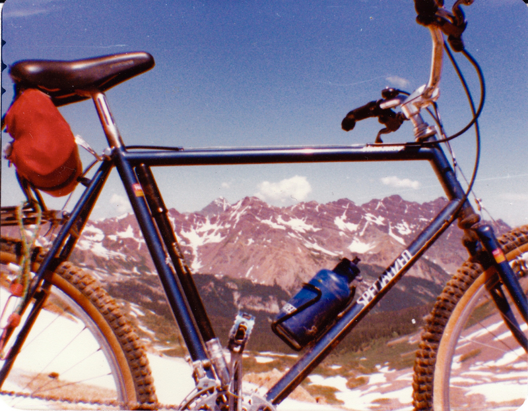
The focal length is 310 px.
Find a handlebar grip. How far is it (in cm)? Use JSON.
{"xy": [360, 114], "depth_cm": 62.5}
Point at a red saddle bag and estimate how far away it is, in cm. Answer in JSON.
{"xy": [42, 143], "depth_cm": 56.8}
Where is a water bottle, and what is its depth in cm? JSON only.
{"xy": [316, 304], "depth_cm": 58.4}
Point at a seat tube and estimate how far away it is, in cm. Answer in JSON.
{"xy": [162, 264], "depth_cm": 55.4}
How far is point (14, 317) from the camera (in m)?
0.54
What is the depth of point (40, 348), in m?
0.69
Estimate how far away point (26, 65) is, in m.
0.54
